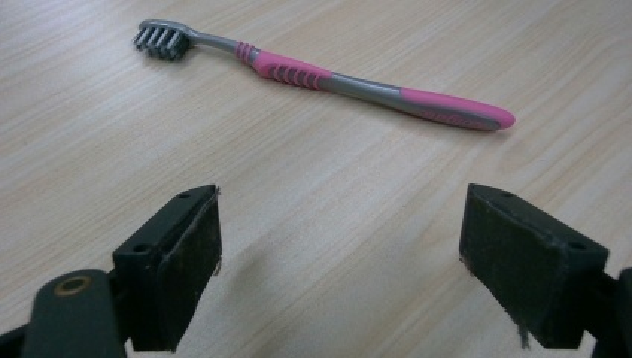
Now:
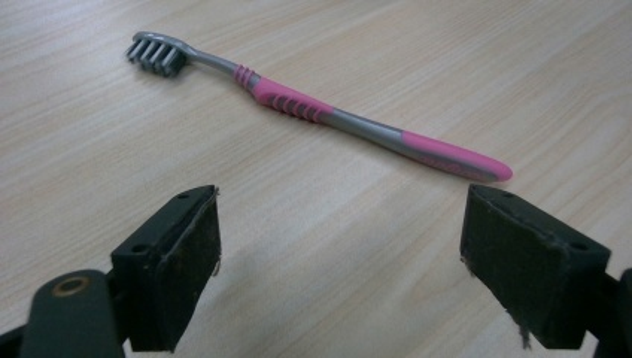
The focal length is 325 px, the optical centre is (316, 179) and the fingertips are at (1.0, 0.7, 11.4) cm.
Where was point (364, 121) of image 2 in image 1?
[363, 82]
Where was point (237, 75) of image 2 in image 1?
[238, 51]
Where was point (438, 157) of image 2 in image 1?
[439, 109]
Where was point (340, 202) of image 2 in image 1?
[345, 159]
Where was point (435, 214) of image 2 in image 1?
[440, 164]
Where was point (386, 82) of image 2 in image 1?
[384, 47]
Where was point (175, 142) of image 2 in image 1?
[183, 118]
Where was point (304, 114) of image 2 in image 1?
[305, 81]
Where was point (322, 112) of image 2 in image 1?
[322, 77]
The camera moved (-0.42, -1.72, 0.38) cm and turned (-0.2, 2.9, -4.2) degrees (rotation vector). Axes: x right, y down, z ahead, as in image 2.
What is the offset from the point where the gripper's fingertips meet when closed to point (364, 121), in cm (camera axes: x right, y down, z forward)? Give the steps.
Match in image 1: (363, 82)
Lens distortion: small
Without the rotation = (363, 82) rotated by (0.2, -2.9, 4.2) degrees = (353, 84)
Parallax in y = 84 - 121 = -37 px
Pixels from centre = 84 - 179 = -95 px
Depth = (focal length * move down - pixels from centre * move ahead) / parallax = (325 * (-1.72) - (-95) * 0.38) / (-37) = (-559 - (-36.1)) / (-37) = -522.9 / (-37) = 14.1 cm
Right of the camera = (x - centre x) * depth / focal length = (364 - 316) * 14.1 / 325 = 2.1 cm
Down from the camera = (y - centre y) * depth / focal length = (121 - 179) * 14.1 / 325 = -2.5 cm
From the fingertips = (right, down, depth) - fingertips = (2.1, -2.5, 14.1) - (1.0, 0.7, 11.4) = (1.1, -3.2, 2.7) cm
Is that point where the fingertips would close? no
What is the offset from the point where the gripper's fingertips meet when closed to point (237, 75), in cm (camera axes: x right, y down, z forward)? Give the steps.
Match in image 1: (238, 51)
Lens distortion: small
Without the rotation = (238, 51) rotated by (0.2, -2.9, 4.2) degrees = (230, 42)
Parallax in y = 42 - 75 = -33 px
Pixels from centre = 42 - 179 = -137 px
Depth = (focal length * move down - pixels from centre * move ahead) / parallax = (325 * (-1.72) - (-137) * 0.38) / (-33) = (-559 - (-52.06)) / (-33) = -506.94 / (-33) = 15.4 cm
Right of the camera = (x - centre x) * depth / focal length = (237 - 316) * 15.4 / 325 = -3.7 cm
Down from the camera = (y - centre y) * depth / focal length = (75 - 179) * 15.4 / 325 = -4.9 cm
From the fingertips = (right, down, depth) - fingertips = (-3.7, -4.9, 15.4) - (1.0, 0.7, 11.4) = (-4.7, -5.6, 4.0) cm
Is that point where the fingertips would close? no
